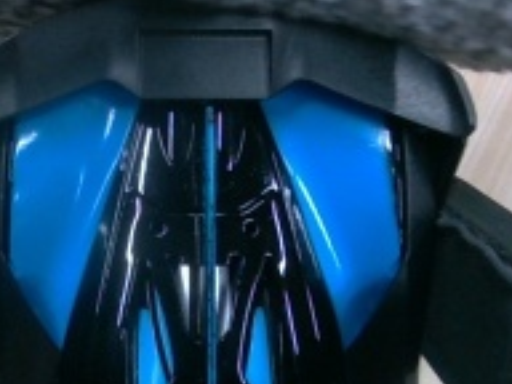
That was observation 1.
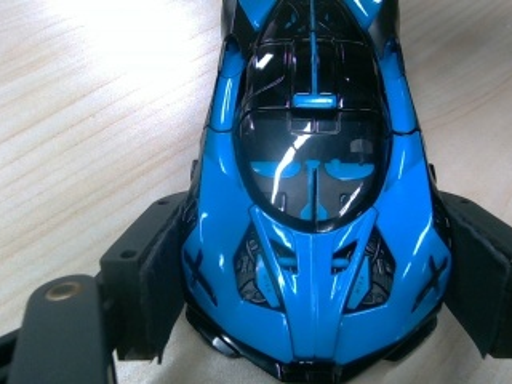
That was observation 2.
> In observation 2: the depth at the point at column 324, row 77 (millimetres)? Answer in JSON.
{"answer_mm": 87}
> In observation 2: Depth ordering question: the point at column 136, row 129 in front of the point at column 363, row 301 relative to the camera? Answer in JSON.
{"answer": false}
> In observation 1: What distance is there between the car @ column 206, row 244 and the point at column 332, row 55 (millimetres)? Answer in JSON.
{"answer_mm": 29}
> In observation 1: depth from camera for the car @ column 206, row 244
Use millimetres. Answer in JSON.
{"answer_mm": 76}
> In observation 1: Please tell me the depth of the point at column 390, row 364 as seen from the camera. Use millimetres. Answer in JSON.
{"answer_mm": 82}
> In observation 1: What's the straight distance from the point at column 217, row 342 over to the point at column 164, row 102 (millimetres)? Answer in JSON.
{"answer_mm": 32}
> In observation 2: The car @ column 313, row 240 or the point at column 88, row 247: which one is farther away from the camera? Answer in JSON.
{"answer": "point at column 88, row 247"}
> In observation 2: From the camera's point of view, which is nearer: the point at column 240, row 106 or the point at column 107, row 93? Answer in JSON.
{"answer": "point at column 240, row 106"}
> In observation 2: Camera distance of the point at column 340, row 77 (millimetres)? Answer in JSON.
{"answer_mm": 87}
